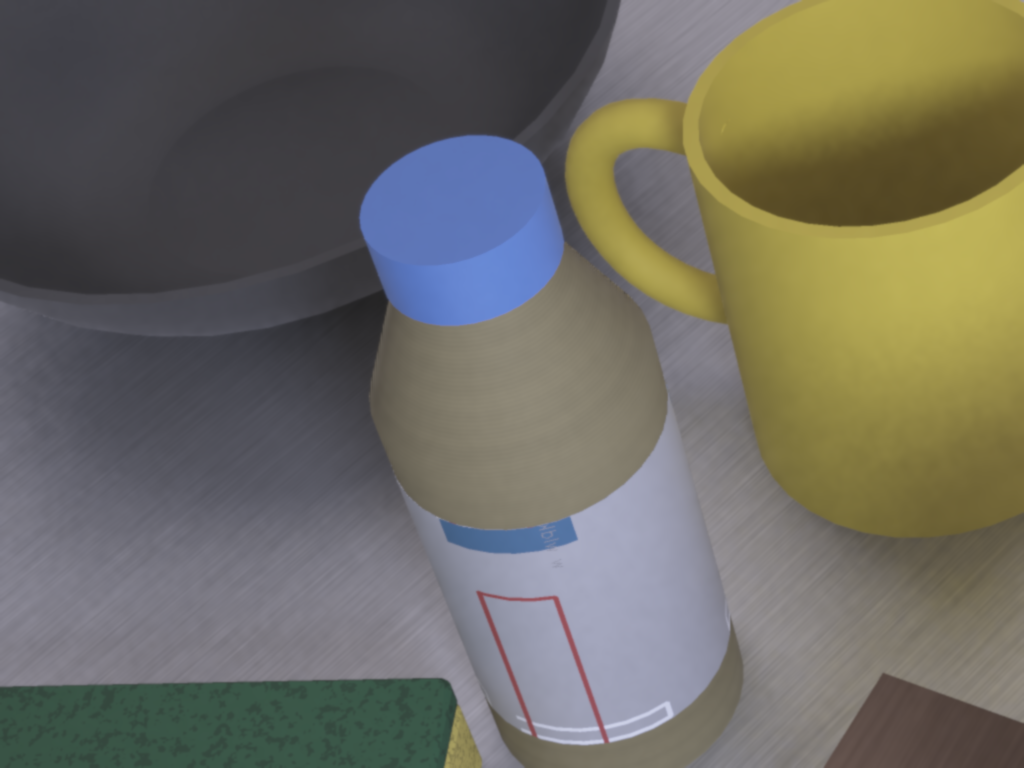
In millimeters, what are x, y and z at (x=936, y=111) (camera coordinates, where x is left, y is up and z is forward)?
(-84, 54, 489)

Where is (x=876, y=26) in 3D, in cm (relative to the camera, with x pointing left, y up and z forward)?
(-7.1, 6.9, 47.7)

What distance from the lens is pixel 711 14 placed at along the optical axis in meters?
0.61

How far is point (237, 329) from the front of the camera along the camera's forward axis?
1.747 feet

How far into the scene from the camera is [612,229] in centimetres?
50.5

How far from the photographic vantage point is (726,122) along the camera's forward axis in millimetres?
472

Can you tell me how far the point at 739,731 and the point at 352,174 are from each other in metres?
0.20

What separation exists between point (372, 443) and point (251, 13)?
156 millimetres

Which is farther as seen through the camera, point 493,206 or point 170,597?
point 170,597

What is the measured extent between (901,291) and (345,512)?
143 mm

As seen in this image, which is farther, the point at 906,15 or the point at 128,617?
the point at 128,617

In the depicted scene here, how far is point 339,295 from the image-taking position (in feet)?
1.72

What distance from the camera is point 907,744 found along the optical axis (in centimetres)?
42.5

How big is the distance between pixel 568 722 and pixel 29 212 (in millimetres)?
224

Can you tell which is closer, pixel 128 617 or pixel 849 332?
pixel 849 332

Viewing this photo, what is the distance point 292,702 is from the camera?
17.87 inches

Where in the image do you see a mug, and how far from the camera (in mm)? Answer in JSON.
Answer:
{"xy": [853, 312], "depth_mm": 438}

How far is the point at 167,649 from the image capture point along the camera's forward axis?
1.660 ft
